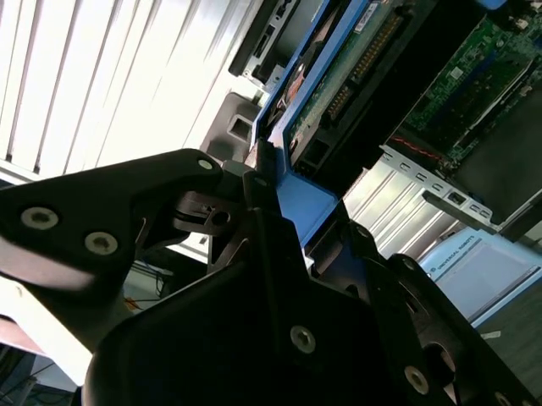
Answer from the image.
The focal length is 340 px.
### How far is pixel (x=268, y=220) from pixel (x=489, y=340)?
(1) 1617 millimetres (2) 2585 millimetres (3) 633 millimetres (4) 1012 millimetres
2

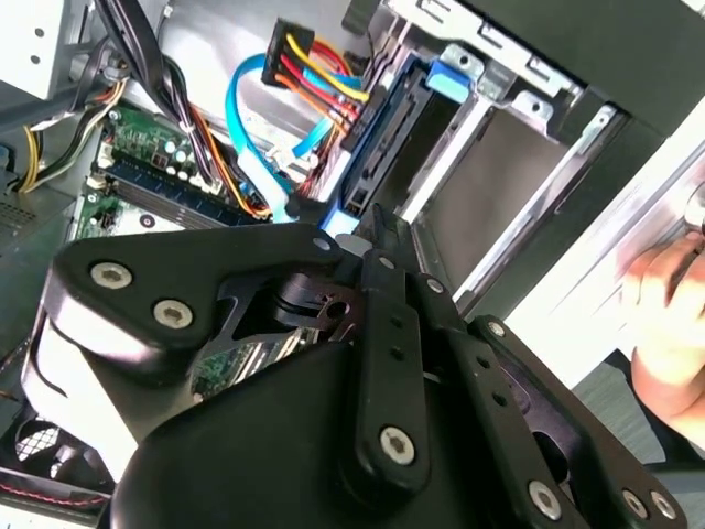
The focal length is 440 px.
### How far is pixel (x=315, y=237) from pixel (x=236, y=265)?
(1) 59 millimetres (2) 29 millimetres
2

